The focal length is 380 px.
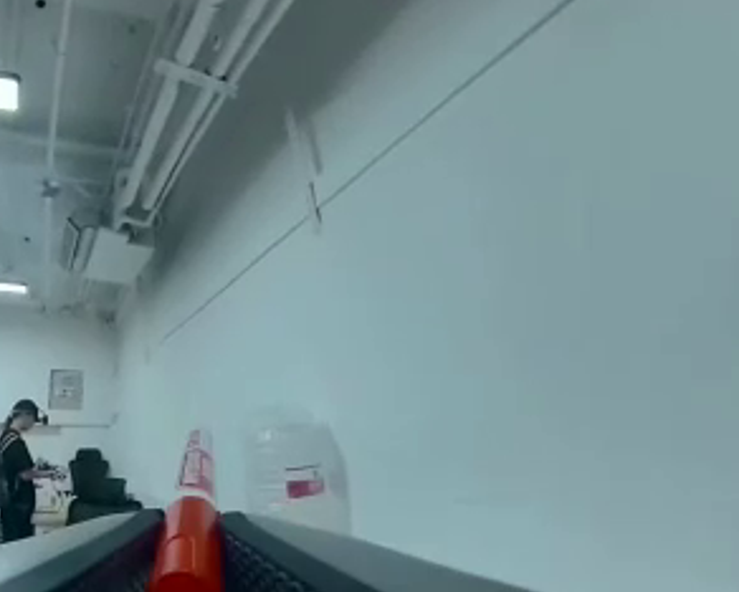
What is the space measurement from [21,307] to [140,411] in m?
2.42

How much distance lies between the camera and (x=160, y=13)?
1682 mm

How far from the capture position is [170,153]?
1.78 metres

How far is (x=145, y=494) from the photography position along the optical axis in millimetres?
2788

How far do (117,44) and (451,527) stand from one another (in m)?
2.87

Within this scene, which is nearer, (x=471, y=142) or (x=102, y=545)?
(x=102, y=545)

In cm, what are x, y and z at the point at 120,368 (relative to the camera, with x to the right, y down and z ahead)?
(-305.6, 90.6, 402.6)

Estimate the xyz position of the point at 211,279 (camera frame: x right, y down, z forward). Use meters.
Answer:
(-0.960, -0.116, 2.245)

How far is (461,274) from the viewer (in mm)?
1083

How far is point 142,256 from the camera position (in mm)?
2790

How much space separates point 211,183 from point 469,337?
2081 millimetres

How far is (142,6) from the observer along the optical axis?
1.60m

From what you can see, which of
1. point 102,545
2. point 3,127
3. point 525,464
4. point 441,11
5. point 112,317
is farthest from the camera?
point 112,317

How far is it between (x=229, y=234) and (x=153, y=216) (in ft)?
2.06

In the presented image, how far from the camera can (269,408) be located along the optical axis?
1.27 meters

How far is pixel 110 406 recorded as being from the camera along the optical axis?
405.1 cm

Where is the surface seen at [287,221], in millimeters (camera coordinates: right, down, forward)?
(-354, -341, 1714)

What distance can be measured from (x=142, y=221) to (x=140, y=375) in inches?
71.89

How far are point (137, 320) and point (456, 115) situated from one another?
3699mm

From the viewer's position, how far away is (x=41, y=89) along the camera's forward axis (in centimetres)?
175.2

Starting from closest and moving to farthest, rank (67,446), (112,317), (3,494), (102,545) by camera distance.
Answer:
(102,545)
(3,494)
(67,446)
(112,317)

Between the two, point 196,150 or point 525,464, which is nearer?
point 525,464

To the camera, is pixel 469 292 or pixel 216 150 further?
pixel 216 150
